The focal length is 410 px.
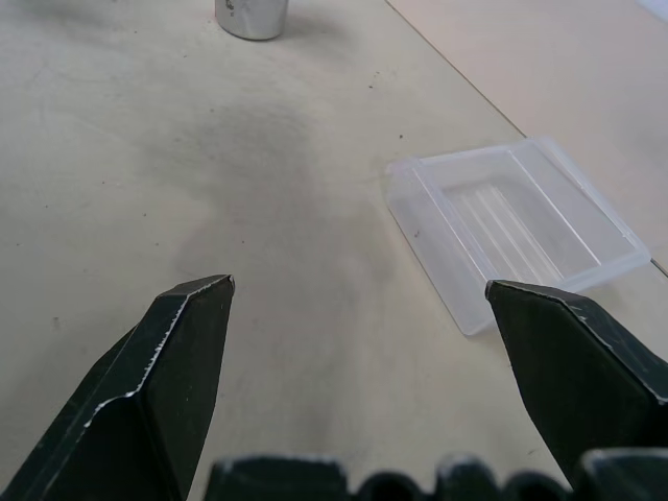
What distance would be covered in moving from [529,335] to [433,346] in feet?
0.366

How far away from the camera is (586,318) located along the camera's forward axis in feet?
0.233

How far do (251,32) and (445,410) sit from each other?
276 millimetres

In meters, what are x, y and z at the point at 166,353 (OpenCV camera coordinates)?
(-0.025, 0.016, 0.064)

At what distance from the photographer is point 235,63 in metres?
0.281

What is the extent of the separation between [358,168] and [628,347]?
0.652ft

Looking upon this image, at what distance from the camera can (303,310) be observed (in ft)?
0.618

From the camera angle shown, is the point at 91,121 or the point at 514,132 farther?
the point at 514,132

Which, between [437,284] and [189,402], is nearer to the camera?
[189,402]

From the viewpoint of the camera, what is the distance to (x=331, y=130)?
263 mm

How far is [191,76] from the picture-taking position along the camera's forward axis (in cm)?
26.1

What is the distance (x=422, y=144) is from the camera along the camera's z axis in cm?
27.4

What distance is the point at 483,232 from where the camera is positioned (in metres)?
0.243

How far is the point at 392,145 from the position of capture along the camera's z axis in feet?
0.880

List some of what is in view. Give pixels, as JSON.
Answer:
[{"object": "clear plastic box", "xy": [518, 229]}]

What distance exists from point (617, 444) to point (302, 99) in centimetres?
25.6

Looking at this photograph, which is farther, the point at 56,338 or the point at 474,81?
the point at 474,81

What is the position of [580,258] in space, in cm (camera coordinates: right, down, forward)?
(14.9, 0.5, 24.1)
